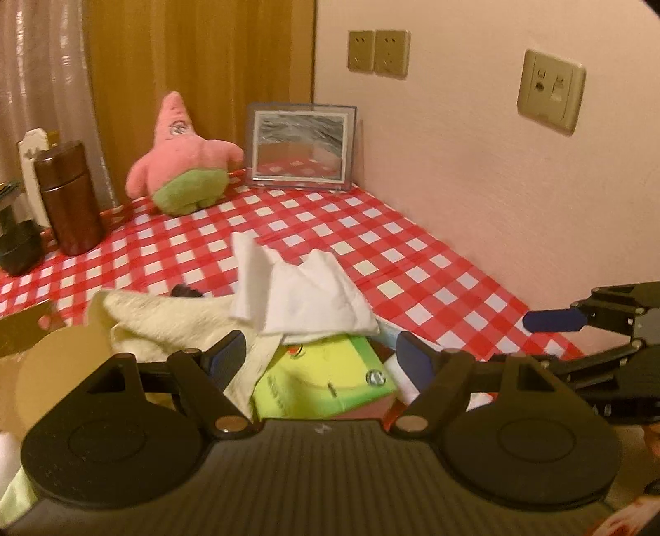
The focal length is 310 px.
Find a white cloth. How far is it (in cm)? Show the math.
Location: (308, 302)
Edges: (238, 282), (372, 313)
Size in pixels = √((372 - 238)² + (313 - 282)²) = 138 px
Actual size ≈ 10.8 cm
Distance from the camera = focal length · actual size / size in pixels = 310 · 10.8 / 138 = 24.3 cm
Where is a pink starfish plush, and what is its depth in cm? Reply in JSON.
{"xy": [184, 175], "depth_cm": 48.3}
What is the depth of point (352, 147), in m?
0.57
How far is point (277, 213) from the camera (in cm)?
54.3
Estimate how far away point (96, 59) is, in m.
0.38
